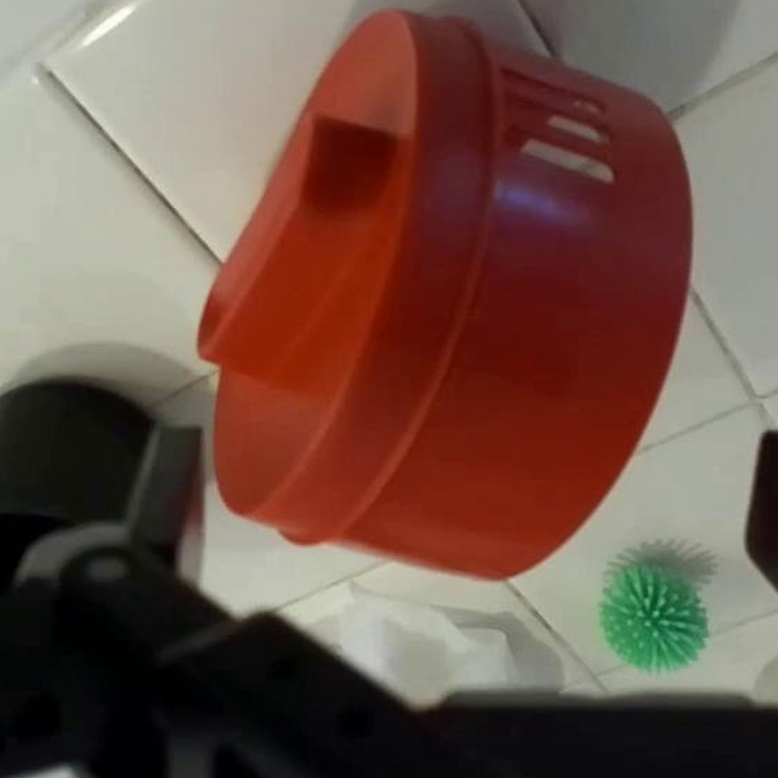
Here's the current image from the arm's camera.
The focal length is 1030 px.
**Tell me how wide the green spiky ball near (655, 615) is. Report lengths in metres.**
It measures about 0.037 metres.

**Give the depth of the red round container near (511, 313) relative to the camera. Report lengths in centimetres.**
The camera is 18.3 centimetres from the red round container near (511, 313).

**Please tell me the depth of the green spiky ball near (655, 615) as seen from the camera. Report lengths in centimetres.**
Roughly 37.4 centimetres from the viewpoint.

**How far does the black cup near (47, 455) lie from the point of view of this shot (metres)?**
Close to 0.316 metres.

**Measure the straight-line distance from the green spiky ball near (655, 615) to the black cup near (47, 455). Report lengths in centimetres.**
Roughly 22.5 centimetres in a straight line.

